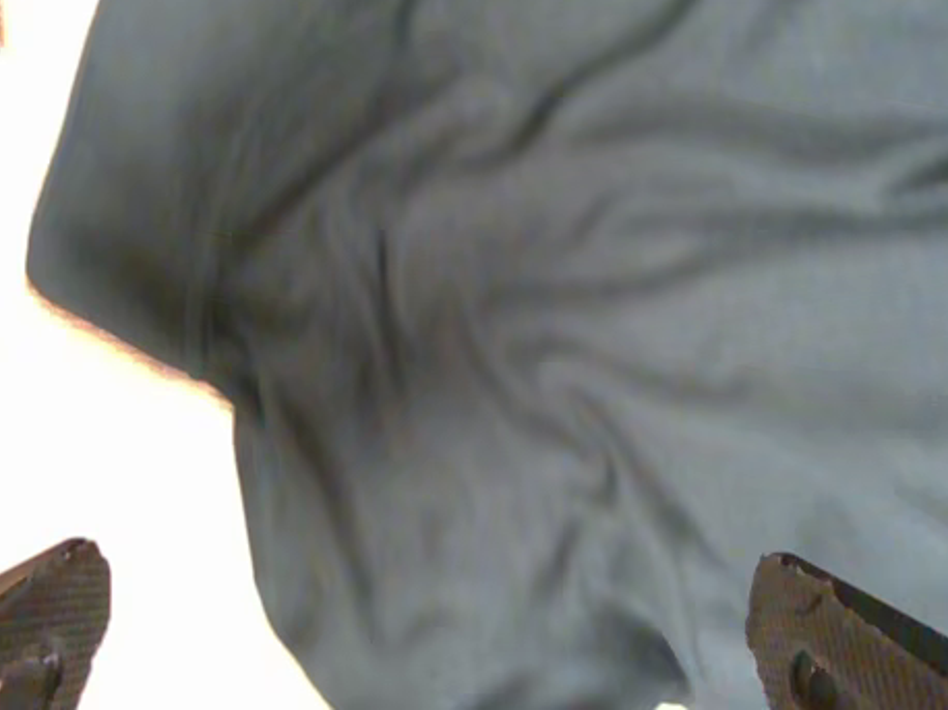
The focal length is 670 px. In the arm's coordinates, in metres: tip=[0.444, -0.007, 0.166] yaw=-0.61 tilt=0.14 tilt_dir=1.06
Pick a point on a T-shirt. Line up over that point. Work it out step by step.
T-shirt: at (603, 241)
Going straight down, the gripper lands at: (436, 288)
Error right in the image ~ 0.061 m
Error up in the image ~ 0.019 m
Image right, in the arm's axes = (cos(yaw), sin(yaw)) = (cos(-0.61), sin(-0.61)) = (0.820, -0.573)
Image up, in the arm's axes = (-sin(yaw), cos(yaw)) = (0.573, 0.820)
Move = error right * image right + error up * image up = 0.061 * (0.820, -0.573) + 0.019 * (0.573, 0.820) = (0.061, -0.019) m
Target = tip + move = (0.444, -0.007) + (0.061, -0.019) = (0.505, -0.026) m
Length of the move = sqrt(0.061**2 + (-0.019)**2) = 0.064 m
Lined up before moving (within 0.02 m)? 0.064 >= 0.02, so no
